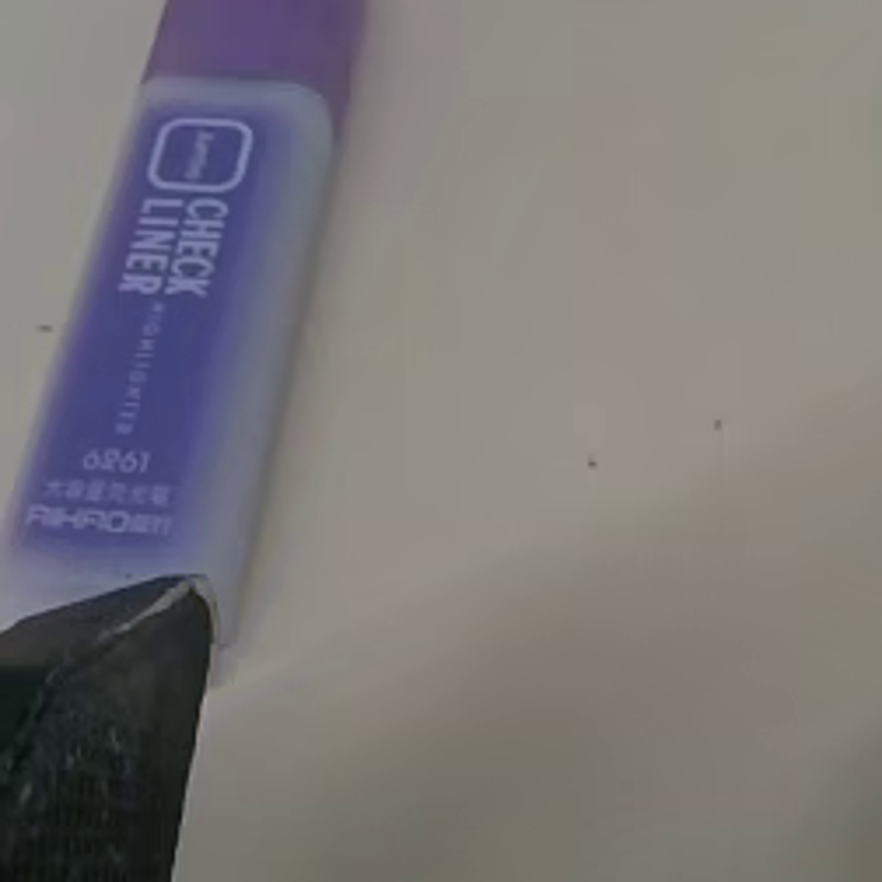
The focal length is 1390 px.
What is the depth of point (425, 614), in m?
0.16
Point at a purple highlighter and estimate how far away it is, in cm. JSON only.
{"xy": [148, 453], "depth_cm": 15.0}
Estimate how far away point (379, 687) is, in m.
0.15
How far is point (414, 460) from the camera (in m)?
0.17
